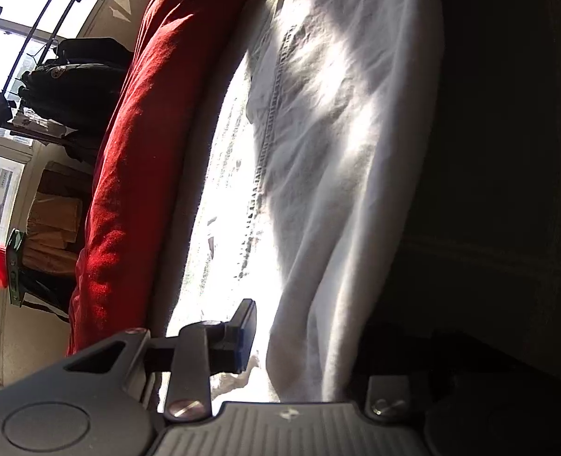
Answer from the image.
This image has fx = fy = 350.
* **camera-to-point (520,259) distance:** 9.3 centimeters
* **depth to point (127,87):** 60.5 centimeters
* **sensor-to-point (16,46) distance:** 154.9 centimeters
